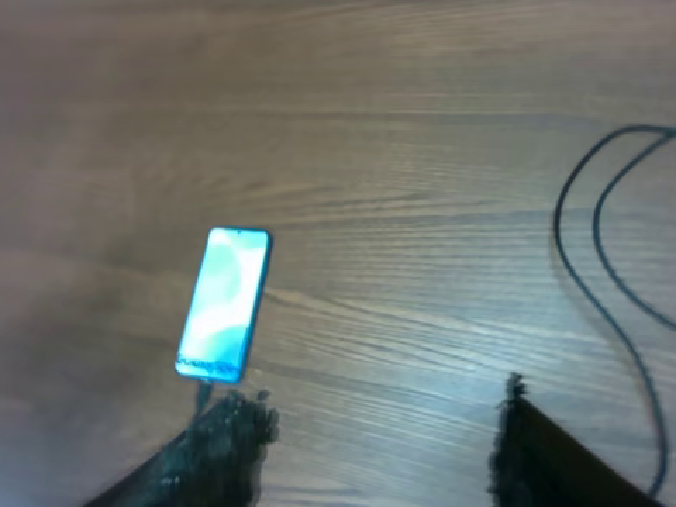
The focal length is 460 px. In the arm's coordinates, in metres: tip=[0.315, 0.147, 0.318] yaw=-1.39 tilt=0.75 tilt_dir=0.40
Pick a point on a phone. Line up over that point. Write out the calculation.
Phone: pixel (214, 345)
Where the gripper would land: (461, 400)
Offset right in the image ~ -0.245 m
Offset up in the image ~ 0.052 m
Image right, in the arm's axes = (cos(yaw), sin(yaw)) = (cos(-1.39), sin(-1.39)) = (0.180, -0.984)
Image up, in the arm's axes = (-sin(yaw), cos(yaw)) = (0.984, 0.180)
Move = offset right * image right + offset up * image up = -0.245 * (0.180, -0.984) + 0.052 * (0.984, 0.180) = (0.007, 0.250) m
Goal = tip + move = (0.315, 0.147) + (0.007, 0.250) = (0.322, 0.397) m
Distance to move = sqrt(0.007**2 + 0.250**2) = 0.250 m
Lined up before moving (within 0.02 m)? 0.250 >= 0.02, so no
